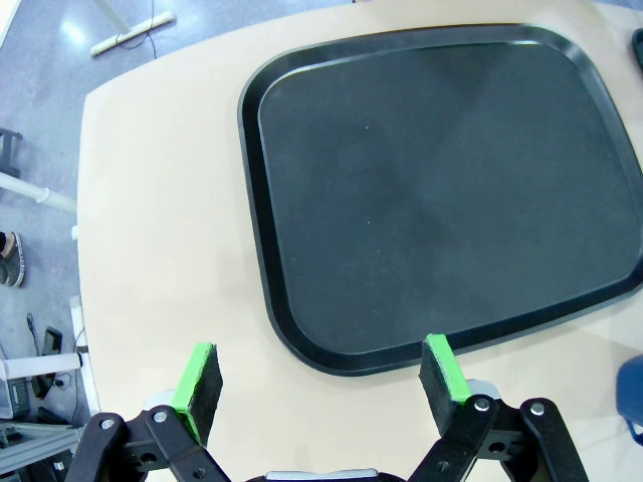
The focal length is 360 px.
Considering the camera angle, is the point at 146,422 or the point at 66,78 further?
the point at 66,78

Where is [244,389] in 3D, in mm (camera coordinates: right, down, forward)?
(-57, 107, 257)

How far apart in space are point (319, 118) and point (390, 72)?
7.5 centimetres

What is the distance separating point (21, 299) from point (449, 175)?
1.767 m

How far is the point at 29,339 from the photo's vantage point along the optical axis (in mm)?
1201

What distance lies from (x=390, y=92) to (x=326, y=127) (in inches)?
2.44

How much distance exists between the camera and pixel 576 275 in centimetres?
23.7

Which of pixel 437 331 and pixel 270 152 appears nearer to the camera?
pixel 437 331

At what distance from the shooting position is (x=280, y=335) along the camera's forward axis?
0.242 metres

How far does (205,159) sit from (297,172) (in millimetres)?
83

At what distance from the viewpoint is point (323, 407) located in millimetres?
249

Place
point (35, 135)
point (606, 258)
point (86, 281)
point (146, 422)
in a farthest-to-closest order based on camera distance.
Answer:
point (35, 135)
point (86, 281)
point (606, 258)
point (146, 422)

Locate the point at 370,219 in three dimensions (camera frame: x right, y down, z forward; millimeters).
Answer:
(36, -20, 262)

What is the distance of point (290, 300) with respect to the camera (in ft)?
0.850

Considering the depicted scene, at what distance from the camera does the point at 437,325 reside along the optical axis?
0.803 feet

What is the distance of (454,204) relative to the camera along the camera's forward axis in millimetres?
257

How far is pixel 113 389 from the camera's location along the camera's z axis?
10.52 inches

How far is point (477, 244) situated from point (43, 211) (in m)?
1.706

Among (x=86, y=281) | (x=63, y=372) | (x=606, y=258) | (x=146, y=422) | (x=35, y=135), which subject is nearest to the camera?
(x=146, y=422)

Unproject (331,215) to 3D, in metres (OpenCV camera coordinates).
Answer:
(0.008, -0.023, 0.266)

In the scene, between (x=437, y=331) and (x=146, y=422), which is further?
(x=437, y=331)

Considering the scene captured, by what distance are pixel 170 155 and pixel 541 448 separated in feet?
1.059

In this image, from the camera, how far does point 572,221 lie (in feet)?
0.802
